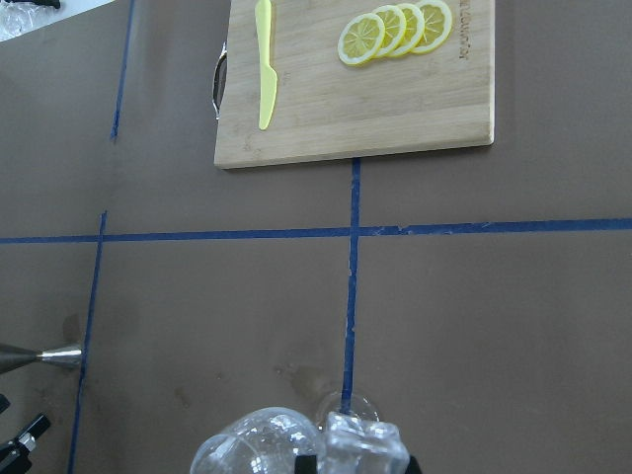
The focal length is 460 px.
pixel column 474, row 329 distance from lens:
42.2 centimetres.
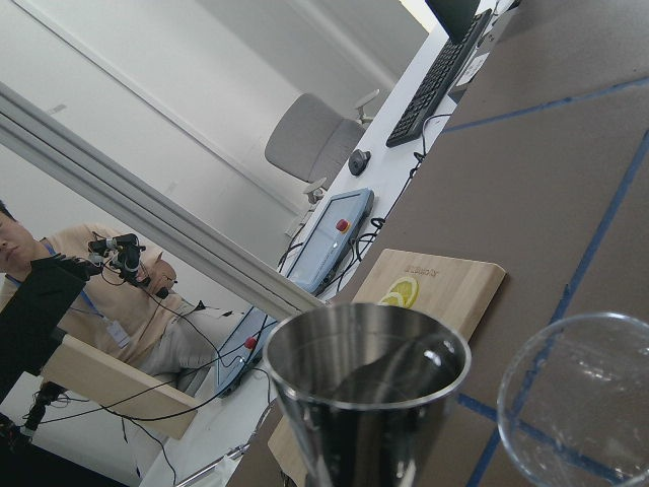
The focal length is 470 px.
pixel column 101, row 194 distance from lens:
61.3 centimetres.
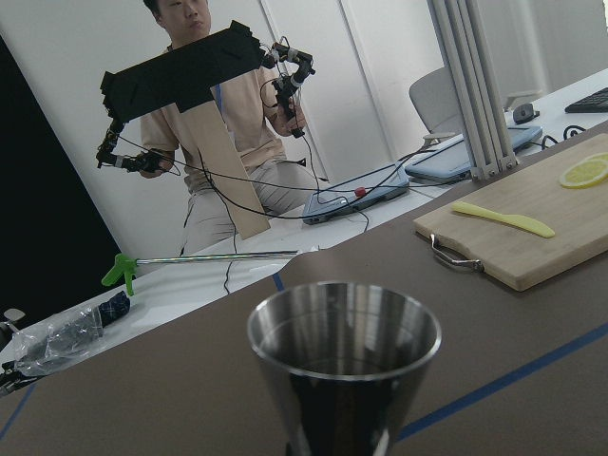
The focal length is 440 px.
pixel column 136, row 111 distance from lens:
116.4 centimetres.
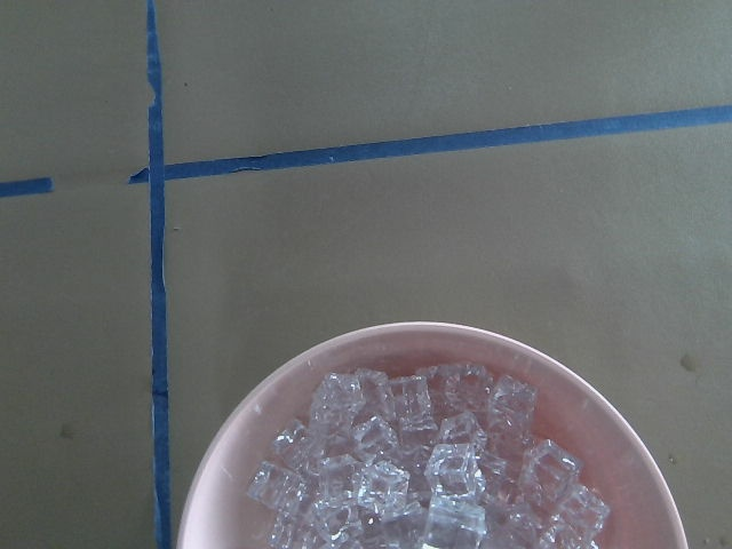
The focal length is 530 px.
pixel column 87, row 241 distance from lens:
34.3 centimetres.
